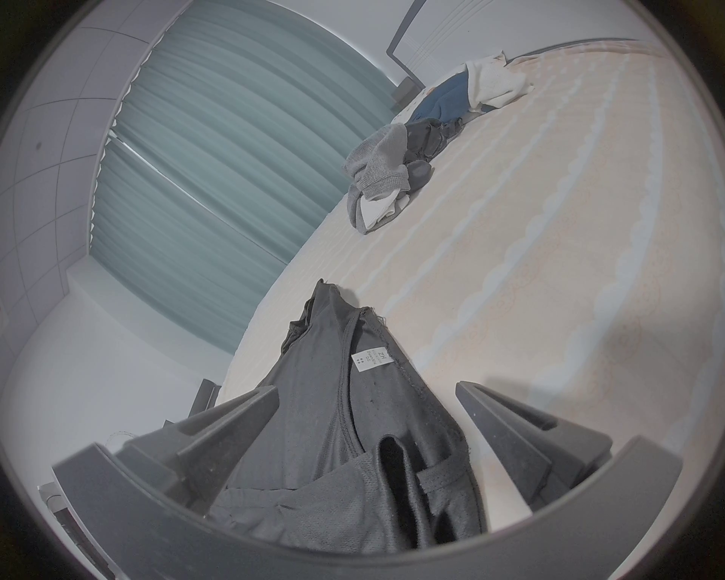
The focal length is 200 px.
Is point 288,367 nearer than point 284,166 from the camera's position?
Yes

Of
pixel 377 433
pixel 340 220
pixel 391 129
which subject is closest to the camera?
pixel 377 433

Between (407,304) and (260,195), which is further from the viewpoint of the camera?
(260,195)

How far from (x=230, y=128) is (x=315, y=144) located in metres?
0.675

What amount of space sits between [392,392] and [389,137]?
0.424m

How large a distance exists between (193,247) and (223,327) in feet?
3.308

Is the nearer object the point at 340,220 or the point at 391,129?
the point at 391,129

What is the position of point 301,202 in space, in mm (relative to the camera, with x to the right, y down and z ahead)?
(-490, -702, 1458)

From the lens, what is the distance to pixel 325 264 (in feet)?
1.696

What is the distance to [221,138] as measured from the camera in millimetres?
1039

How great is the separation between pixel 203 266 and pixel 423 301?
2.148 m

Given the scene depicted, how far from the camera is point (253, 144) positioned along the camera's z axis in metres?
1.138

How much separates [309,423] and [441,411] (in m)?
0.161

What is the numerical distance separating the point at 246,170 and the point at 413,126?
57.38 inches

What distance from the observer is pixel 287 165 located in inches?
50.54

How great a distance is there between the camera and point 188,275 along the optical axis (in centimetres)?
159.4

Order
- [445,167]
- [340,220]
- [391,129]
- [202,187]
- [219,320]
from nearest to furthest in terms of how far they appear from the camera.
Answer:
[445,167] < [391,129] < [340,220] < [202,187] < [219,320]

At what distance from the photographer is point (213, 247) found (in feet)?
4.958

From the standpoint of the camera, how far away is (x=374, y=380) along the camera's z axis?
0.166 meters

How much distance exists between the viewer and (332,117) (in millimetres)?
1151

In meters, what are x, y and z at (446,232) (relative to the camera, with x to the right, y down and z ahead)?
(0.096, -0.065, 0.206)

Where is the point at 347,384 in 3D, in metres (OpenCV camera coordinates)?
(-0.015, 0.094, 0.186)

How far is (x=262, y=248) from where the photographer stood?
5.248 ft
